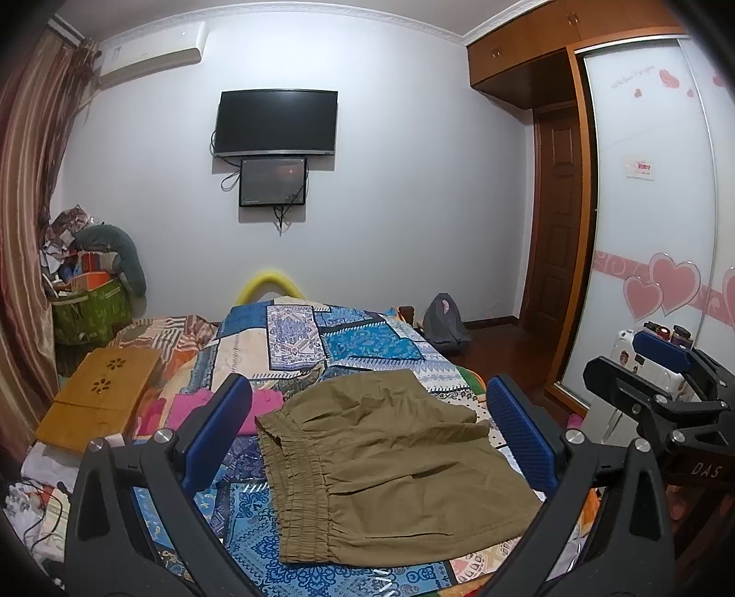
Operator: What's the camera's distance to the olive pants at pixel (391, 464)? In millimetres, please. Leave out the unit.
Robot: 337
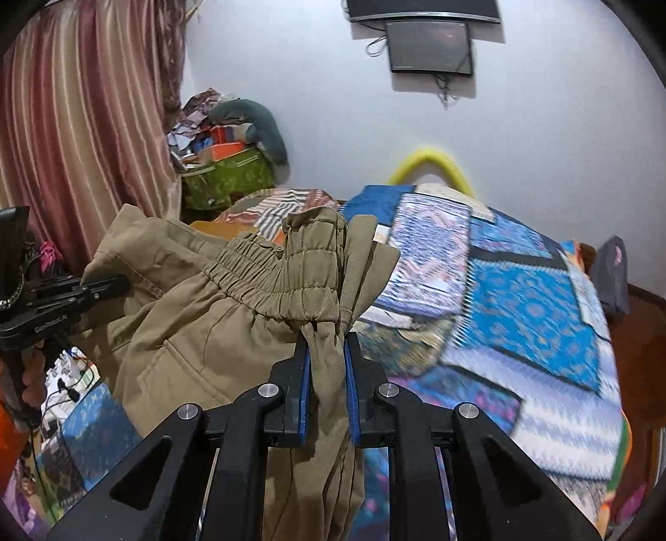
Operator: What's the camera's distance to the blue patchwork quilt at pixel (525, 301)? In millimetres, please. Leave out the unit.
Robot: 338
